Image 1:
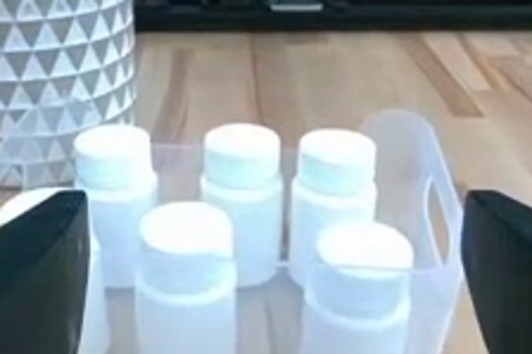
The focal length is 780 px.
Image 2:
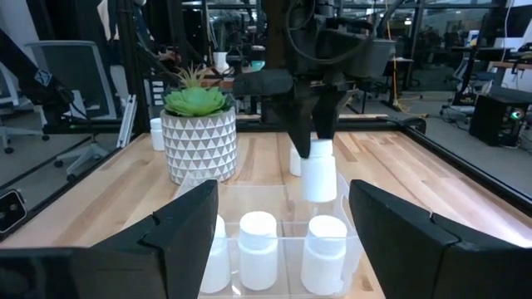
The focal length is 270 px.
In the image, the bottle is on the left.
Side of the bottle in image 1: left.
